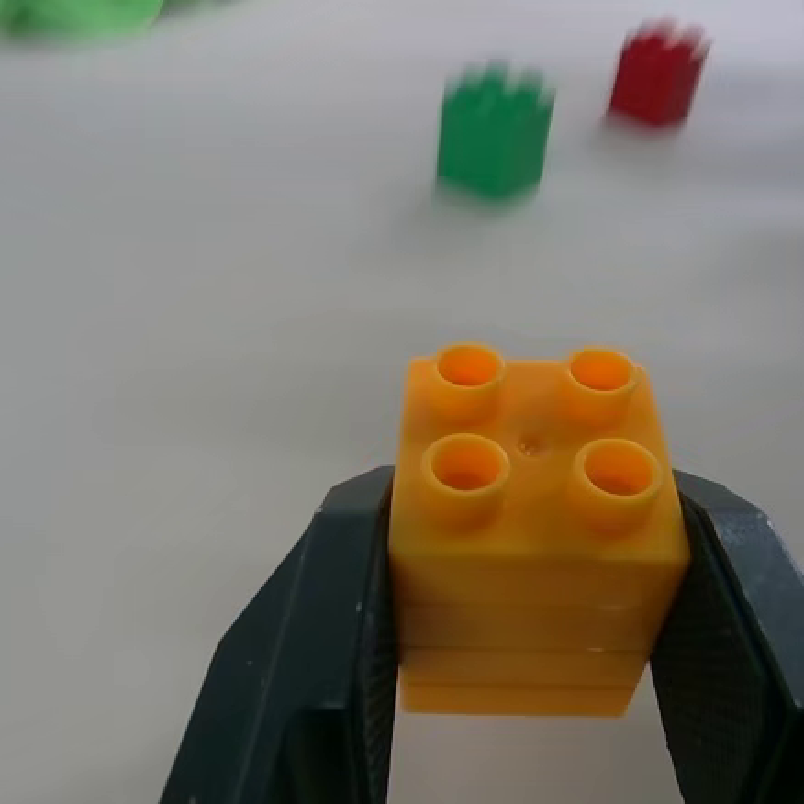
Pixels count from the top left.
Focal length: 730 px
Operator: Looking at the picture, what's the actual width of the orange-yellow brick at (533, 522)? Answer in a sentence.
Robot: From the image, the width of the orange-yellow brick at (533, 522) is estimated at 3.1 cm.
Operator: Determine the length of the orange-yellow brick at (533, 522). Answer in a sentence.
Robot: End to end, the orange-yellow brick at (533, 522) spans about 4.6 cm.
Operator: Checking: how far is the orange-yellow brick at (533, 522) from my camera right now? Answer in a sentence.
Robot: Relative to the camera, the orange-yellow brick at (533, 522) sits at a depth of 7.7 cm.
